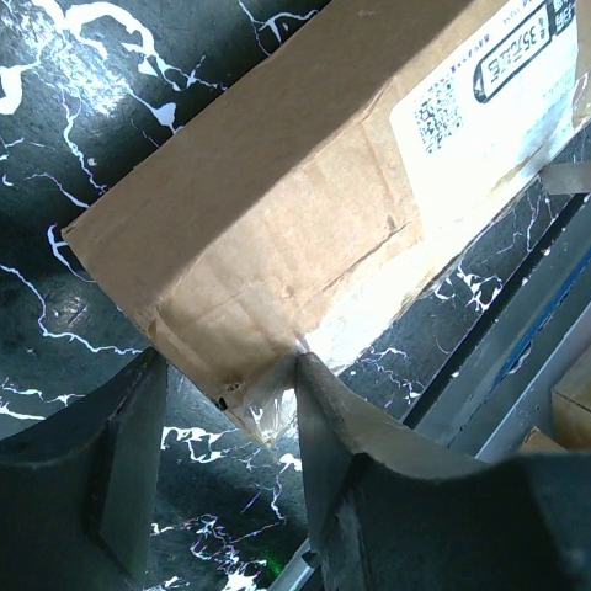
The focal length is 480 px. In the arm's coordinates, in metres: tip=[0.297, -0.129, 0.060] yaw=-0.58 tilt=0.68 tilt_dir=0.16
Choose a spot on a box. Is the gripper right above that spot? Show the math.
Box: pixel (286, 227)
Spot straight below the gripper: (230, 362)
Gap right in the picture: about 0.006 m
Gap up in the picture: about 0.046 m
Picture right, in the arm's axes = (cos(yaw), sin(yaw)) = (cos(-0.58), sin(-0.58)) = (0.836, -0.548)
Picture up, in the arm's axes = (-sin(yaw), cos(yaw)) = (0.548, 0.836)
Move = gap right * picture right + gap up * picture up = 0.006 * (0.836, -0.548) + 0.046 * (0.548, 0.836) = (0.030, 0.035) m
New position = tip + move = (0.297, -0.129) + (0.030, 0.035) = (0.327, -0.094) m
Length of the move = sqrt(0.030^2 + 0.035^2) = 0.046 m
Lined up (within 0.02 m)? 0.046 >= 0.02, so no
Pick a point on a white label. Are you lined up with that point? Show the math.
White label: pixel (488, 117)
Spot straight below the gripper: (230, 362)
Gap right in the picture: about 0.077 m
Gap up in the picture: about 0.071 m
Picture right, in the arm's axes = (cos(yaw), sin(yaw)) = (cos(-0.58), sin(-0.58)) = (0.836, -0.548)
Picture up, in the arm's axes = (-sin(yaw), cos(yaw)) = (0.548, 0.836)
Move = gap right * picture right + gap up * picture up = 0.077 * (0.836, -0.548) + 0.071 * (0.548, 0.836) = (0.103, 0.017) m
New position = tip + move = (0.297, -0.129) + (0.103, 0.017) = (0.400, -0.112) m
Length of the move = sqrt(0.103^2 + 0.017^2) = 0.104 m
Lined up (within 0.02 m)? 0.104 >= 0.02, so no
